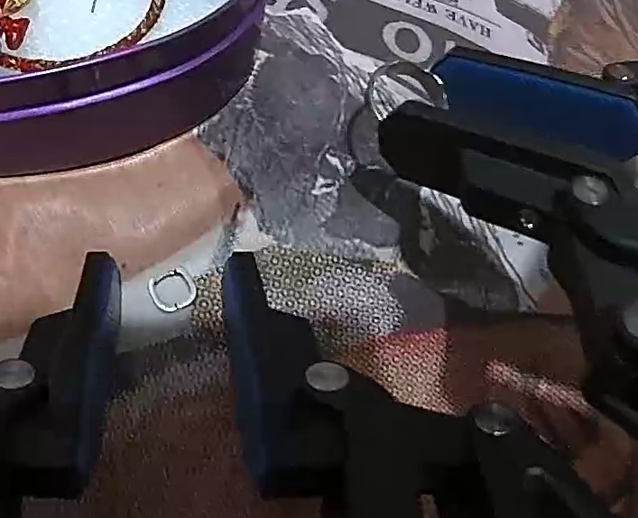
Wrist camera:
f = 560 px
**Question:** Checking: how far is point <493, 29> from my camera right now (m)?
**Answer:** 0.170

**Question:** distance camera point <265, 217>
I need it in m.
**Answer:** 0.132

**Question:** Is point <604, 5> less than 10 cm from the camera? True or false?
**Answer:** False

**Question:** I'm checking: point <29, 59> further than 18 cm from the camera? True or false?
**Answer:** False

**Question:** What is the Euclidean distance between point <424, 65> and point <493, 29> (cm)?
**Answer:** 3.7

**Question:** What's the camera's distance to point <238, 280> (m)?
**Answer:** 0.111

